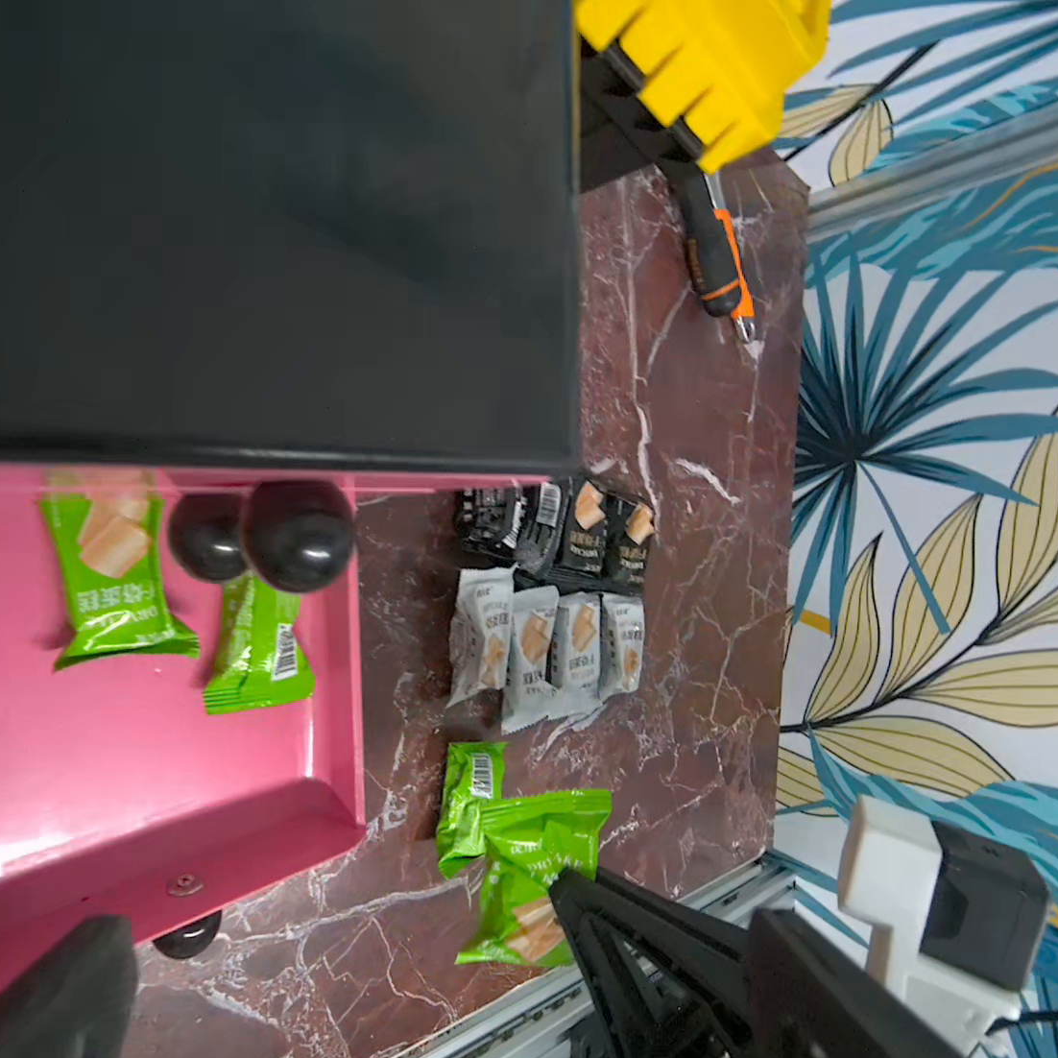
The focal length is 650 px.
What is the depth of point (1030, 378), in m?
0.626
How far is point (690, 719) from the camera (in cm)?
61.2
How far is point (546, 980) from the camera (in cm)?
49.1
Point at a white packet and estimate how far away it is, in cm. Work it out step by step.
Pixel: (486, 586)
Opposite edges: (475, 692), (484, 570)
Span in the image = √((484 - 475)² + (692 - 570)²) = 122 px
True span ≈ 7.0 cm
Depth = focal length × true span / span in the image = 650 × 7.0 / 122 = 37.3 cm
